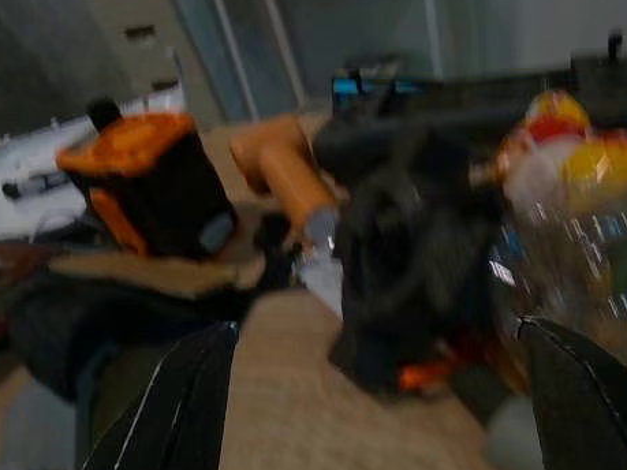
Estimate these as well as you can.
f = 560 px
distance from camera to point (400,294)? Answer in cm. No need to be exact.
19 cm
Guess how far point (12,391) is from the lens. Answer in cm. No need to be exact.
29 cm
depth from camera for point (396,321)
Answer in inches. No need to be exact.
8 in
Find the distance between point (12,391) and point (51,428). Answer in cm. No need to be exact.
7 cm
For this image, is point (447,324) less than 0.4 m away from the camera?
Yes
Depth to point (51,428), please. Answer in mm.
243 mm
